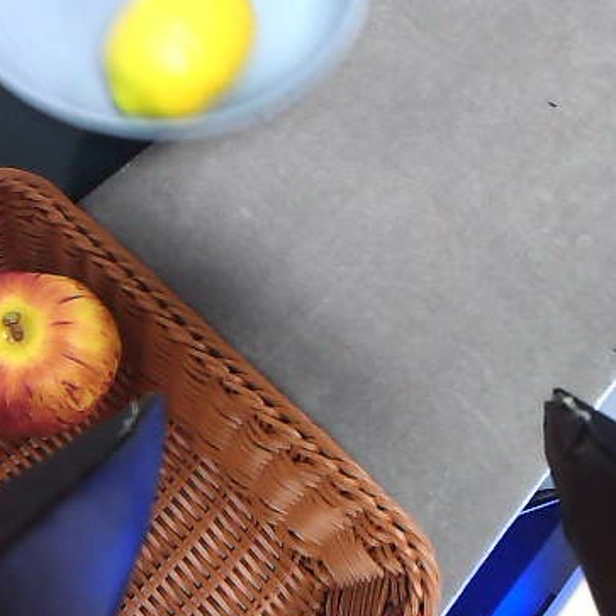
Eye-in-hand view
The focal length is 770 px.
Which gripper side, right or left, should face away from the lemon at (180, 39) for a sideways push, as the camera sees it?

right

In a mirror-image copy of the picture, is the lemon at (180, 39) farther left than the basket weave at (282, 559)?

no

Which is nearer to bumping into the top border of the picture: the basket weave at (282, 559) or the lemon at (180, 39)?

the lemon

